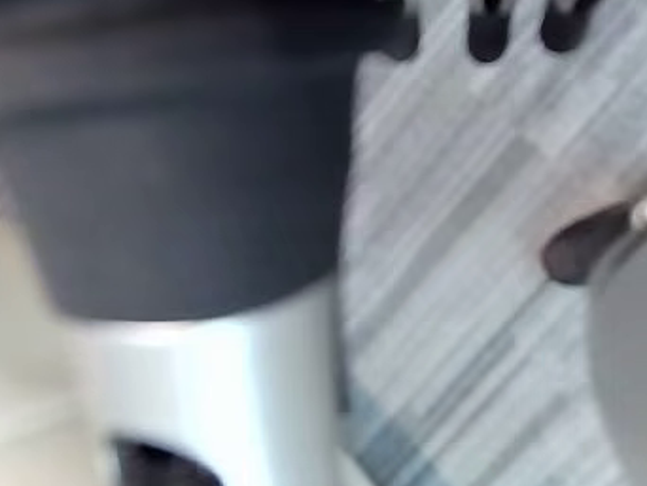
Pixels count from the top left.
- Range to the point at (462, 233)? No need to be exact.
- 0.60 meters or so.
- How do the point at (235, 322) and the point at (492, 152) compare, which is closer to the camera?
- The point at (235, 322) is closer.
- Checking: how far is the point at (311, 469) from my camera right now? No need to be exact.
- Roughly 0.06 meters.
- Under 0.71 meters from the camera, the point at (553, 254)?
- yes
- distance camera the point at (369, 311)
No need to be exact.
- I'd say 0.64 meters.
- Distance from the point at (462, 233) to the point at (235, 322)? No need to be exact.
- 0.56 meters or so.
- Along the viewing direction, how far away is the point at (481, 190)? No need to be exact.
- Close to 0.59 meters.
